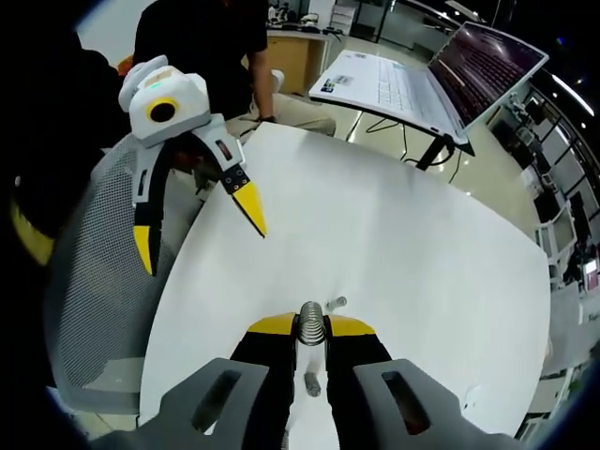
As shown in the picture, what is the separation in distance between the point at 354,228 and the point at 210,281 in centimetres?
23.0

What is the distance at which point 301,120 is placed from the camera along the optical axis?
2.294 feet

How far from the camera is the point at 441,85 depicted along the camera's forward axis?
0.873 ft

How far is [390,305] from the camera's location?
0.847 ft

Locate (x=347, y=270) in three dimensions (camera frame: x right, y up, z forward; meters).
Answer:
(0.057, -0.059, 0.276)

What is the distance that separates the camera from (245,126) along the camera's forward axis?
622 mm

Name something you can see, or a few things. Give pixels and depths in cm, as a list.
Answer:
- pin (337, 303): 20.0 cm
- spring (312, 323): 10.4 cm

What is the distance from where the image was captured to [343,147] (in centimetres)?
38.2

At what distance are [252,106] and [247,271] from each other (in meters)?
0.685

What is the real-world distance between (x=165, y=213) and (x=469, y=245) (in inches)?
22.20

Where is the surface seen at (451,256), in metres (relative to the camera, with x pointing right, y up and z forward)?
(0.271, -0.051, 0.301)

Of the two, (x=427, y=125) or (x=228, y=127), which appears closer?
(x=427, y=125)

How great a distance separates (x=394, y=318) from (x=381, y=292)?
0.045 m

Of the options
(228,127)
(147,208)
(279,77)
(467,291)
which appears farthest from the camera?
(279,77)

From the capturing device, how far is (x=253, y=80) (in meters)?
0.579

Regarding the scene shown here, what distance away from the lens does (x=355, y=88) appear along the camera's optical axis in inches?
10.09

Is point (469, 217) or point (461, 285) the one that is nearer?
point (461, 285)

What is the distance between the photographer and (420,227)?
31.9 cm
